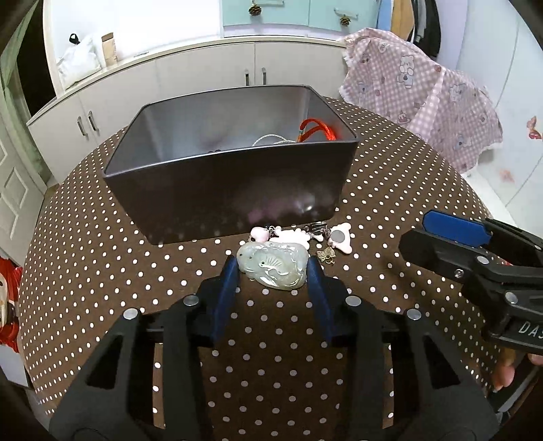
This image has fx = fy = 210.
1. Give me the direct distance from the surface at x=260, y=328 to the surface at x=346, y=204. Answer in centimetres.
Estimated: 11 centimetres.
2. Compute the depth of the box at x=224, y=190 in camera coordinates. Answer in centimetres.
I'd say 11 centimetres.
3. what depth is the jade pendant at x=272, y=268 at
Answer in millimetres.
About 117 millimetres.
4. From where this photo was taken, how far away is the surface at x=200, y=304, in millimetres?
Approximately 72 millimetres.
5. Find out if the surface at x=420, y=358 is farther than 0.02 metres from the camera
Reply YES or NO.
YES.
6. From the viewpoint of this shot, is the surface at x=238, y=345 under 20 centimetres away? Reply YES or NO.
YES.
